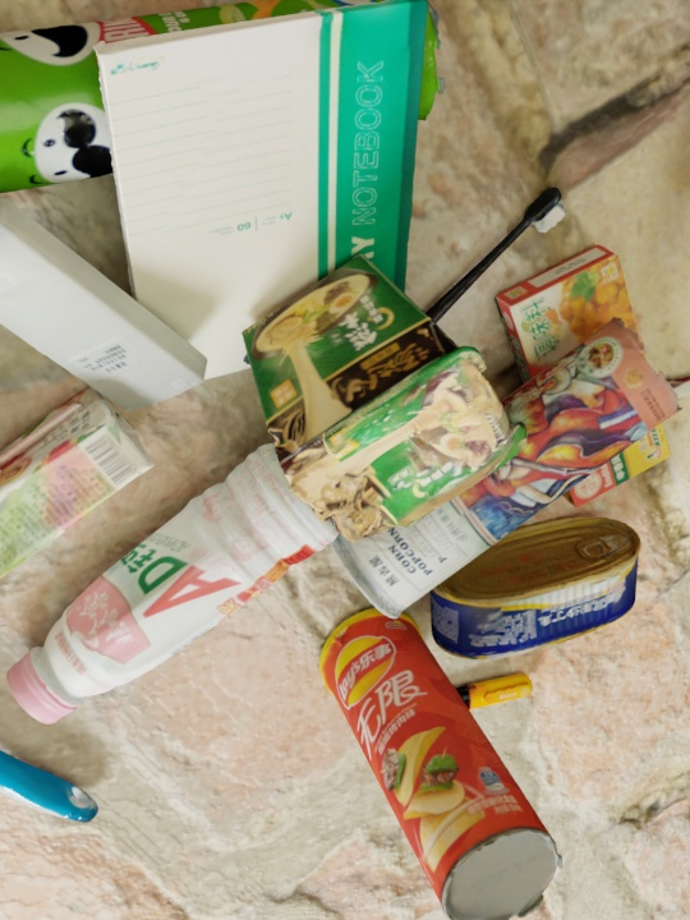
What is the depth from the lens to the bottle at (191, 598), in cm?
65.9
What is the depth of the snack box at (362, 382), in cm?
62.4
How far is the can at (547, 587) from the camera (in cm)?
77.0
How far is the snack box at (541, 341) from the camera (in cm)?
75.1
